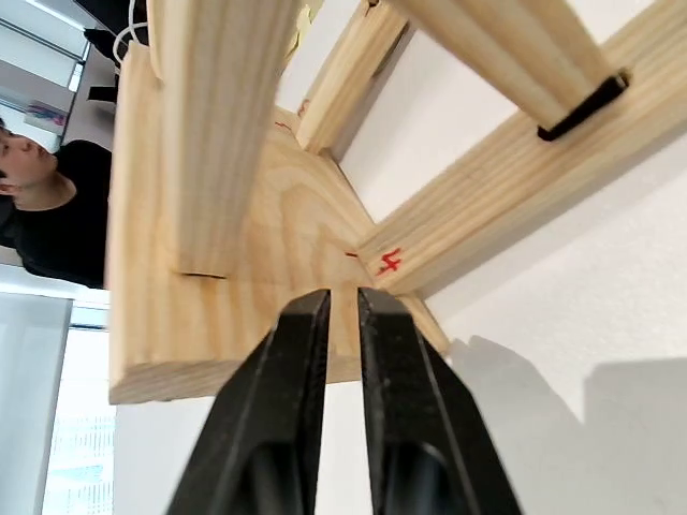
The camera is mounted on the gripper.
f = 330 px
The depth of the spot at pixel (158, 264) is 115 mm.
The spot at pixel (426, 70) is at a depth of 212 mm.
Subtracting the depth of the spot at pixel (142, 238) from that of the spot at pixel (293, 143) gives 128 mm.
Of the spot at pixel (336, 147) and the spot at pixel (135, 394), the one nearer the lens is the spot at pixel (135, 394).
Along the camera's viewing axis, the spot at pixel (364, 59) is 228 mm out.
